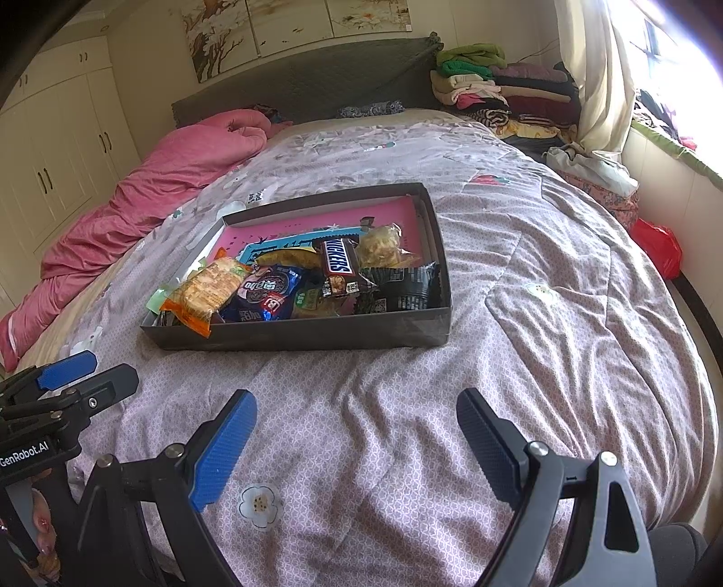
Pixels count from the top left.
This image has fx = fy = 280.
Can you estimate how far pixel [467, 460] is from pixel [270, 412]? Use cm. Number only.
13.5
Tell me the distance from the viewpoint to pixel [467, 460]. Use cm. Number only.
13.5
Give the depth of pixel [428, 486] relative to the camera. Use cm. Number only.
13.1
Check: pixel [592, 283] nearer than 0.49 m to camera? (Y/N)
Y
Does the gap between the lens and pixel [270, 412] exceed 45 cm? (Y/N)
N
